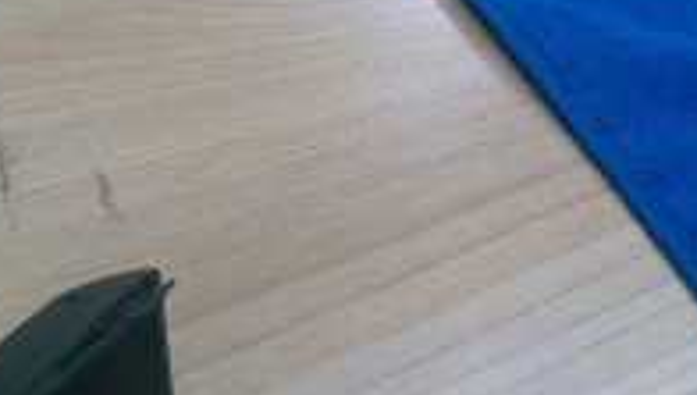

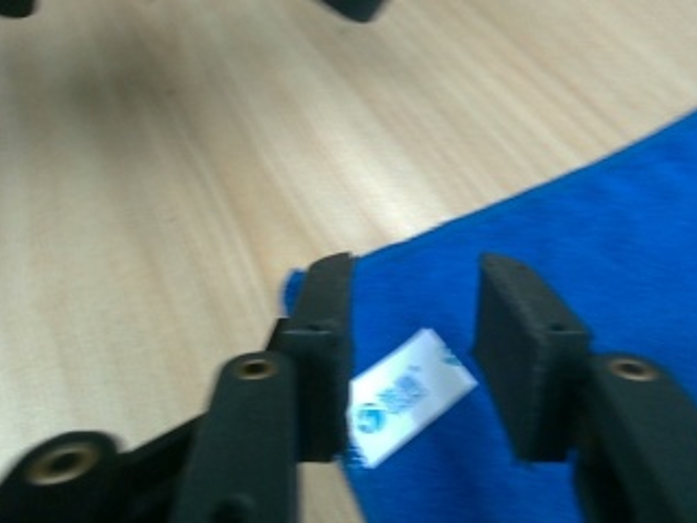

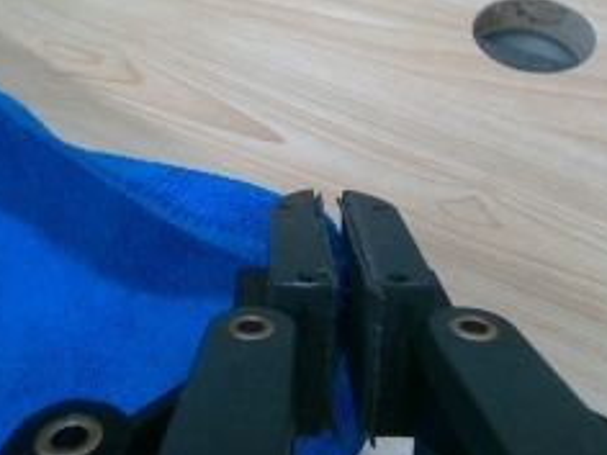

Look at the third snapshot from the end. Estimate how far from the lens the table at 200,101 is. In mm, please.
208 millimeters
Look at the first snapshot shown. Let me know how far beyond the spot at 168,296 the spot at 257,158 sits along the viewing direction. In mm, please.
26 millimeters
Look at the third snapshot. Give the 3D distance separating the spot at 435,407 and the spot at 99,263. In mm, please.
137 millimeters
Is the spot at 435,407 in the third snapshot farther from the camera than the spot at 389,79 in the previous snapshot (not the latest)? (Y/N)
N
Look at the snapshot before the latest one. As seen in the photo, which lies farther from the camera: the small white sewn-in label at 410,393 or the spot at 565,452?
the small white sewn-in label at 410,393
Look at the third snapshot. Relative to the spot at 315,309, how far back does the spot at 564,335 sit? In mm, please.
89 millimeters
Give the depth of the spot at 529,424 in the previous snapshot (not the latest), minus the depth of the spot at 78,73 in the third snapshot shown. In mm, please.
-167 millimeters
